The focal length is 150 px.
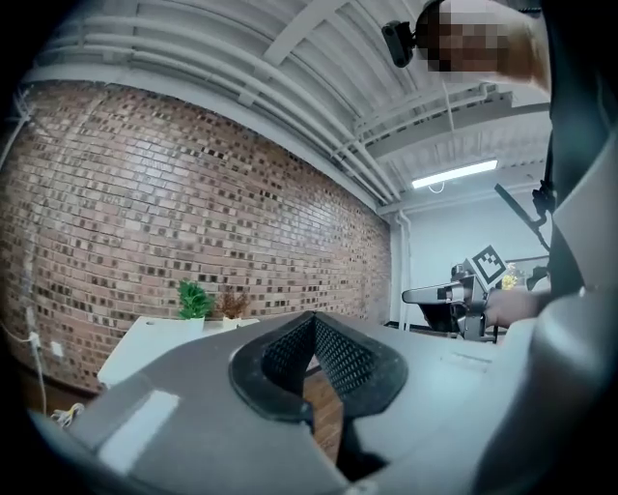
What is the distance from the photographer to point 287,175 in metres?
1.339

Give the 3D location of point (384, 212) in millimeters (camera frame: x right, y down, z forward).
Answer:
(1458, -651, 2677)

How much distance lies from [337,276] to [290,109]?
178.9 cm

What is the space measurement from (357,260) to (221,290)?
1.749m

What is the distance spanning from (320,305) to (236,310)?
932 mm

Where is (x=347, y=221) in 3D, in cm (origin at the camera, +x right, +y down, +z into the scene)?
(49.6, -32.0, 196.5)

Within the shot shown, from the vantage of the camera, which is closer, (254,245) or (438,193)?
(254,245)

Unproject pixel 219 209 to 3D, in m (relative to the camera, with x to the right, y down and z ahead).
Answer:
(-0.643, -0.251, 0.910)

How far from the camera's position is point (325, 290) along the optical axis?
1.548 m

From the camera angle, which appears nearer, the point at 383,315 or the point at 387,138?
the point at 387,138

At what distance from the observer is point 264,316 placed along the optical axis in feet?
3.453

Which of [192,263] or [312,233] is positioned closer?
[192,263]

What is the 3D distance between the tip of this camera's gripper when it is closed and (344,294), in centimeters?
179.6

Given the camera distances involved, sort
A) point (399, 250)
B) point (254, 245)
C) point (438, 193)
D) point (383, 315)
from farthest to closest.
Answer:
1. point (399, 250)
2. point (383, 315)
3. point (438, 193)
4. point (254, 245)

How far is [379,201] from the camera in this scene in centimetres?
286.8

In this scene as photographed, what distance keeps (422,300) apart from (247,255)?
3.461ft

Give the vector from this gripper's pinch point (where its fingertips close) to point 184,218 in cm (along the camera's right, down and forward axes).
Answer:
(-81.2, -22.5, 63.9)

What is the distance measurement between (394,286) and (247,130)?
3.646 metres

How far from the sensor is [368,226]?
7.947ft

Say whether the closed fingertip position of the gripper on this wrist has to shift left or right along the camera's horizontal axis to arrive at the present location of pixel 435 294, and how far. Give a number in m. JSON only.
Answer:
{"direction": "right", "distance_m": 0.195}

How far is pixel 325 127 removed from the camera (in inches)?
52.84

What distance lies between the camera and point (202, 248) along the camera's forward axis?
0.816 metres

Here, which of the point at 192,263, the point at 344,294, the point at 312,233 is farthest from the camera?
the point at 344,294

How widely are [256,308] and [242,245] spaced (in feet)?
1.623

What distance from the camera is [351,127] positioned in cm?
149.2

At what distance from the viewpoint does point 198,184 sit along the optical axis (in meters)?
0.809

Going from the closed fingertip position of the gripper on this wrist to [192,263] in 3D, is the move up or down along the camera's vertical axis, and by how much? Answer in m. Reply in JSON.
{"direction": "down", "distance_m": 0.063}
